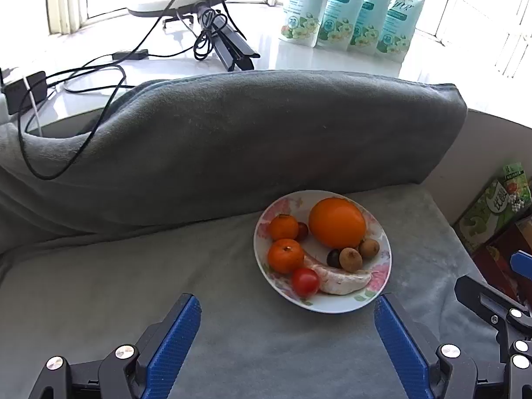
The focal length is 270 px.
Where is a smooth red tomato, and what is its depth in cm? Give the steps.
Position in the image: (306, 282)
Edge pixels: (305, 268), (305, 297)
Apparent span = 297 - 268 = 29 px
Real span ≈ 3.2 cm
Distance = focal length * real span / apparent span = 270 * 3.2 / 29 = 29.8 cm
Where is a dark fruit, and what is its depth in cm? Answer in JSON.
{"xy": [332, 258], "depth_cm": 33.1}
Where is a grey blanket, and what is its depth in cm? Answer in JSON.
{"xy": [204, 148], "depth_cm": 25.5}
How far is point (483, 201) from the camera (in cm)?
65.1
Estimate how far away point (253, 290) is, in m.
0.32
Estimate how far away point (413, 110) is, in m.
0.32
